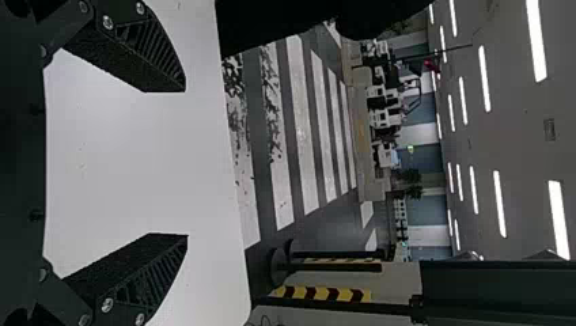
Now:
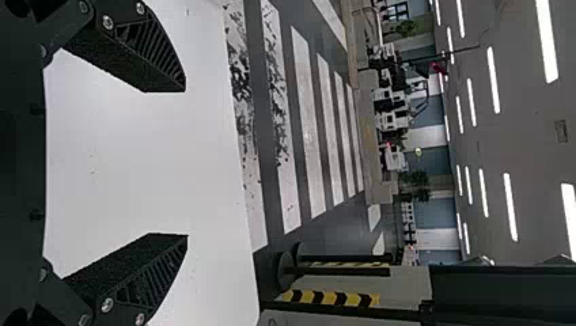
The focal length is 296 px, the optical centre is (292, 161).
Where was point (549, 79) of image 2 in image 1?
[538, 78]
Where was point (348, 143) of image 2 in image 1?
[341, 140]
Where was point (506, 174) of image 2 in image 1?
[495, 172]
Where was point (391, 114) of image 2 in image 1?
[384, 112]
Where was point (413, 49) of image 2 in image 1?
[407, 47]
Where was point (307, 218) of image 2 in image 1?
[300, 214]
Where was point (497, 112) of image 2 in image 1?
[488, 110]
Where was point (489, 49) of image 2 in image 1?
[481, 48]
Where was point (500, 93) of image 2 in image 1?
[491, 91]
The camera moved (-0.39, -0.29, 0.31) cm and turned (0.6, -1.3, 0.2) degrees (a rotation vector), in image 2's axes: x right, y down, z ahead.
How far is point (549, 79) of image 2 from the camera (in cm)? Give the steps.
Match in image 1: (538, 78)
Lens distortion: small
With the camera's turn undone = (538, 78) rotated by (-0.6, 1.3, -0.2) degrees = (549, 79)
Parallax in x = 549 - 549 = 0 px, too small to triangulate
Depth ≈ 335.8 cm
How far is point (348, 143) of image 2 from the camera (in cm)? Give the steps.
Match in image 1: (341, 140)
Lens distortion: small
With the camera's turn undone = (341, 140) rotated by (-0.6, 1.3, -0.2) degrees = (348, 143)
Parallax in x = 348 - 348 = 0 px, too small to triangulate
Depth ≈ 552.3 cm
